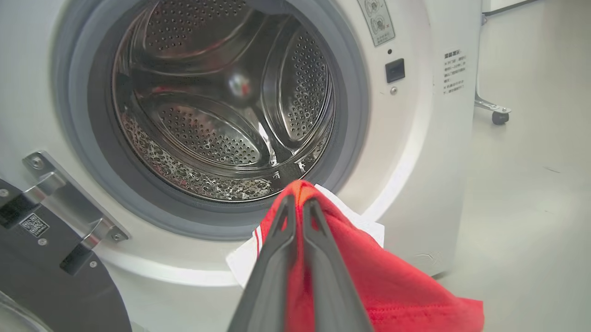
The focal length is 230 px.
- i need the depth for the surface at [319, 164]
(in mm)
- 317 mm
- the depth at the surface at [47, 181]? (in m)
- 0.235 m
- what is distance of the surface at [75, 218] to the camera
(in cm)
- 26.8 cm
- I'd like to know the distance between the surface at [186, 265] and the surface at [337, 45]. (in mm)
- 368 mm
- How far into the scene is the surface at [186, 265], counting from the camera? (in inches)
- 13.6 in
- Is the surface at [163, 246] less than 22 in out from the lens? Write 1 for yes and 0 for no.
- 1
